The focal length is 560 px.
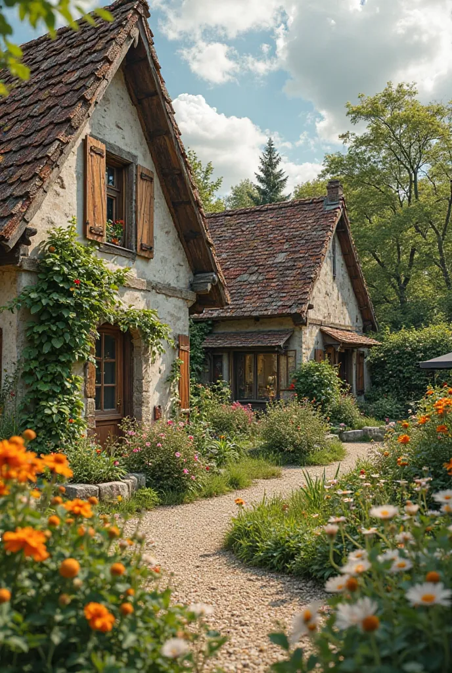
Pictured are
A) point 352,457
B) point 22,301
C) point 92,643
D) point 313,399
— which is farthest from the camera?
point 313,399

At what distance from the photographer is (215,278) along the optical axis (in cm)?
1059

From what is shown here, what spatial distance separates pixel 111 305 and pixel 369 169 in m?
21.9

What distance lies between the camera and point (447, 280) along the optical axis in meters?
25.1

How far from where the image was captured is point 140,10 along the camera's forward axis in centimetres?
870

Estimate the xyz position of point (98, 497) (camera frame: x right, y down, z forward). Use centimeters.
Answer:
(-148, 187, 644)

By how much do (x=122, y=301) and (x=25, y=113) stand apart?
3.13 m

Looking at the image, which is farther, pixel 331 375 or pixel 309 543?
pixel 331 375

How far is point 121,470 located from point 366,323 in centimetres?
1472

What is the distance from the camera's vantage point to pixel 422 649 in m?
1.97

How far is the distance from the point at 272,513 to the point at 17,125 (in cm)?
657

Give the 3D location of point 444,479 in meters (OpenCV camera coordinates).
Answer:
(2.14, 1.40, 5.44)

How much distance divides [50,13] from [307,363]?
12723mm

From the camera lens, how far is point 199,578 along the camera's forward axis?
4762 mm

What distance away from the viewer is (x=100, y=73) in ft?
25.5

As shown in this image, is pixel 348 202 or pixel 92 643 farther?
pixel 348 202

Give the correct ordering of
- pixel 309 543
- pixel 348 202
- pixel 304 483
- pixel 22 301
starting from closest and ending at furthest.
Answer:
pixel 309 543, pixel 22 301, pixel 304 483, pixel 348 202

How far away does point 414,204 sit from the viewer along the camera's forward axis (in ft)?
78.5

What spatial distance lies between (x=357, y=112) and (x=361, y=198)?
3.98 metres

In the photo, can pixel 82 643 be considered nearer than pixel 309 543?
Yes

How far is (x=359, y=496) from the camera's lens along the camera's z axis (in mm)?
4777

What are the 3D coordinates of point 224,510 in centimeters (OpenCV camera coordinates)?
(-2, 216, 690)

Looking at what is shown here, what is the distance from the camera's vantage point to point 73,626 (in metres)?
2.08
